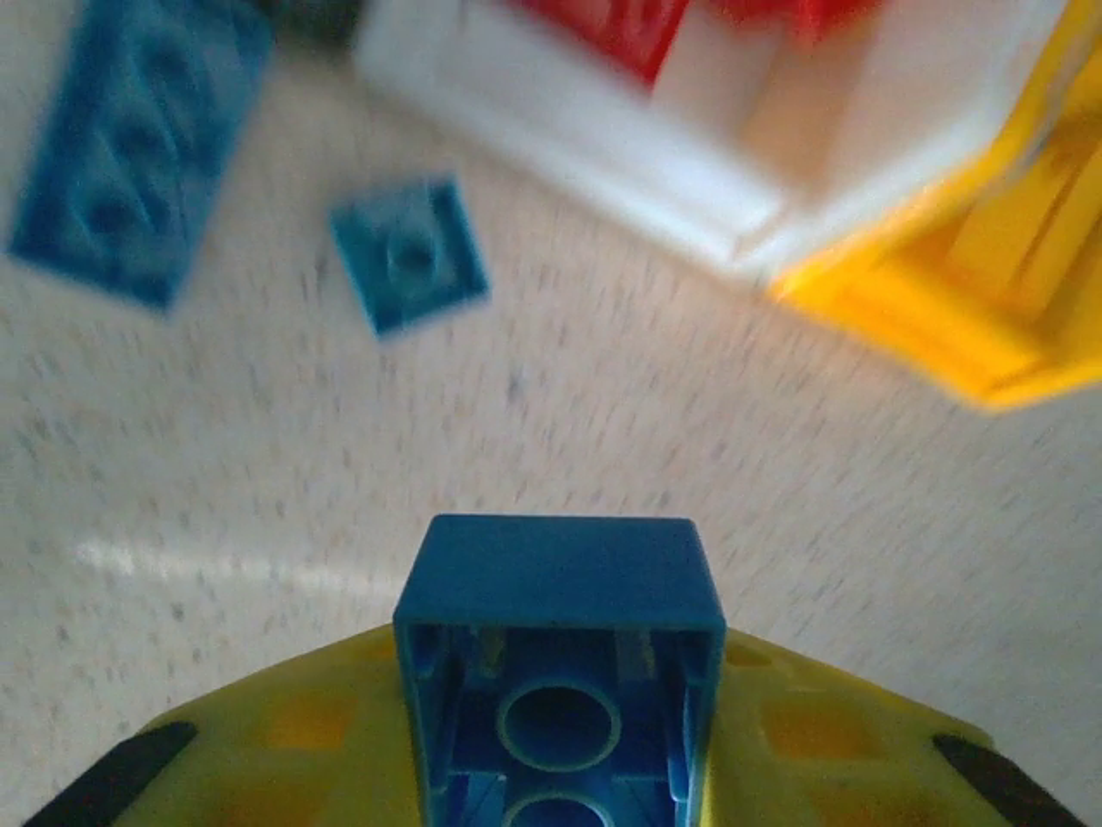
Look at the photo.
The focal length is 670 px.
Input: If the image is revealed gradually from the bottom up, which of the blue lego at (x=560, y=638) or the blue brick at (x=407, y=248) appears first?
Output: the blue lego
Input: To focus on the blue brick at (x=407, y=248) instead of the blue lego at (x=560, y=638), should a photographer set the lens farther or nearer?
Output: farther
